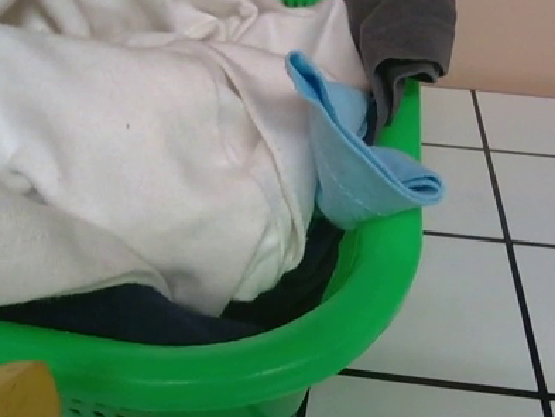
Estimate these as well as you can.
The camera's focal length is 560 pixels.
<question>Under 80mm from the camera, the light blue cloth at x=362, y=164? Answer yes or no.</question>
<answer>No</answer>
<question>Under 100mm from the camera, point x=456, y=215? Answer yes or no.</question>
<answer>No</answer>
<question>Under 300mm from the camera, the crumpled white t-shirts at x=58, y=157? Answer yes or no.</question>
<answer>Yes</answer>
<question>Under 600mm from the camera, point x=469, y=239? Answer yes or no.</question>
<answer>Yes</answer>
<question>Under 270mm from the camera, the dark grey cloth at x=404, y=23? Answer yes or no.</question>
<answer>Yes</answer>
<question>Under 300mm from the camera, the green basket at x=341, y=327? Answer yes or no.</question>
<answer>Yes</answer>
